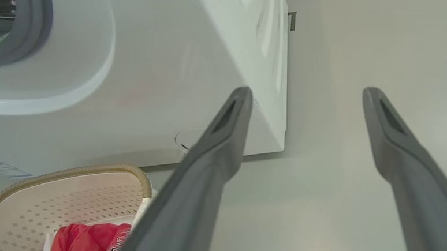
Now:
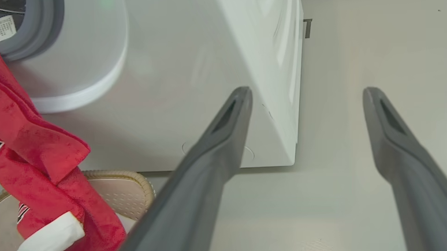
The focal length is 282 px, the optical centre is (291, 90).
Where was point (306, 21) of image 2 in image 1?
[291, 14]
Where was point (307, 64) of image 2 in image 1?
[293, 56]
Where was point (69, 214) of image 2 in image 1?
moved
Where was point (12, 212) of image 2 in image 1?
[13, 212]
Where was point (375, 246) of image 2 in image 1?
[364, 222]
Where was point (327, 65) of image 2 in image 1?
[313, 56]
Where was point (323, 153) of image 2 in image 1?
[312, 140]
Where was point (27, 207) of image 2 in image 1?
moved
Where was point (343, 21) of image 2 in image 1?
[326, 12]
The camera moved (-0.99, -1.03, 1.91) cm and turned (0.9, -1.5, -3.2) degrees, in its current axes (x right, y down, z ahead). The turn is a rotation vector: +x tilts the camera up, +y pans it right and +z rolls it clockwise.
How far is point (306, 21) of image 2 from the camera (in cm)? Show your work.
In image 1: (291, 14)
Lens distortion: small
Without the rotation = (291, 14) rotated by (-0.9, 1.5, 3.2) degrees = (302, 19)
Shift in x = 302 − 306 = -4 px, too small to triangulate
Estimated depth ≈ 75.7 cm
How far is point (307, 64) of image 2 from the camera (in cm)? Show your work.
In image 1: (293, 56)
Lens distortion: small
Without the rotation = (293, 56) rotated by (-0.9, 1.5, 3.2) degrees = (302, 61)
Shift in x = 302 − 307 = -5 px, too small to triangulate
Estimated depth ≈ 64.5 cm
